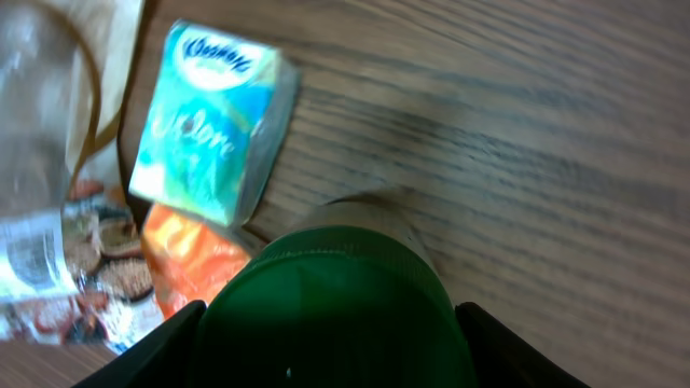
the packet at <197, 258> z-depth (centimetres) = 14.6
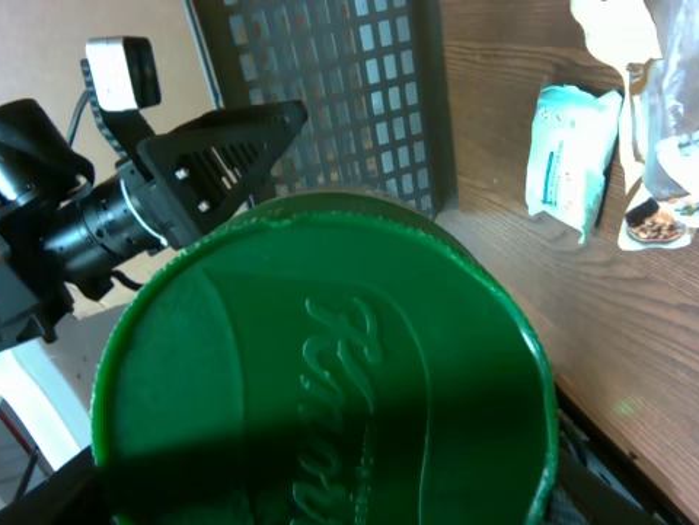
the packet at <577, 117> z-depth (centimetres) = 35.5
